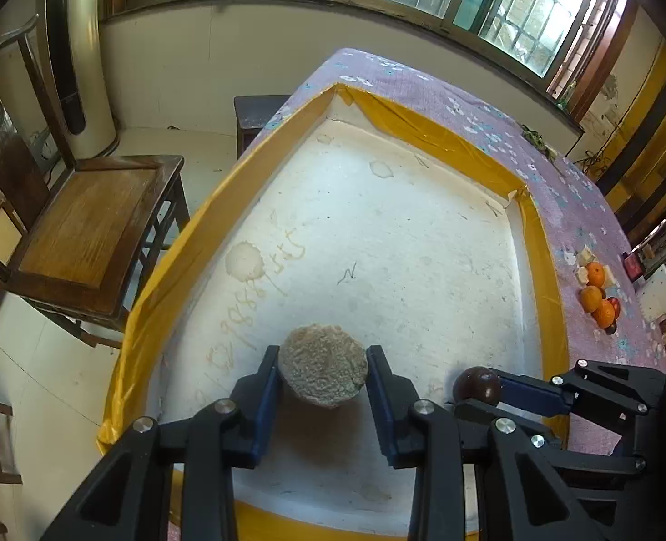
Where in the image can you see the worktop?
(568, 204)

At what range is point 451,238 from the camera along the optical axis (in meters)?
0.210

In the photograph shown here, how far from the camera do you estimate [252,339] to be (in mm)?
128

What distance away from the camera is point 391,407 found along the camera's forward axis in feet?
0.256

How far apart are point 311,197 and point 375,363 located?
125 mm

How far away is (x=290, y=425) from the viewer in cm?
11.2

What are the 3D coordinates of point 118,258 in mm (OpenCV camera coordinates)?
(-400, -26, 411)

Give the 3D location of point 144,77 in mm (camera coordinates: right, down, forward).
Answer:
(-1053, -1122, 1034)

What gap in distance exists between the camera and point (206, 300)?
130 millimetres

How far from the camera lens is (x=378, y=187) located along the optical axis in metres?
0.215

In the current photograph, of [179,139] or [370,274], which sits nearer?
[370,274]

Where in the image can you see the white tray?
[418, 250]

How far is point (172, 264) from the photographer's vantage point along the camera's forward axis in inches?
3.71

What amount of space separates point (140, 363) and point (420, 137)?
287 mm

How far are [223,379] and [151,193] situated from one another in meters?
0.568

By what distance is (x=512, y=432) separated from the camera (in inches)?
2.34

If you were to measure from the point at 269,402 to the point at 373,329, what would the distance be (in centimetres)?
7.8

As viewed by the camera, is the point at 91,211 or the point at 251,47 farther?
the point at 251,47

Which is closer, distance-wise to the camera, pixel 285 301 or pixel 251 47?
pixel 285 301

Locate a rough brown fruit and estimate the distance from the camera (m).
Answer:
(322, 366), 0.101 m
